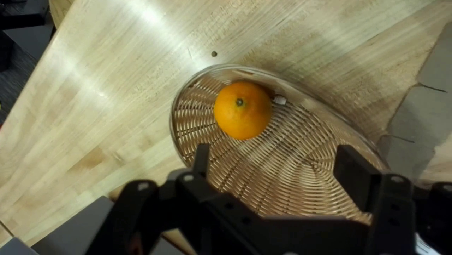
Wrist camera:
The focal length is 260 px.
The real width of the orange fruit seen at (242, 107) is roughly 55 mm.
Comparing how far the orange fruit seen at (242, 107) and the round brown basket seen at (272, 168) are from the camera, the nearer is the orange fruit.
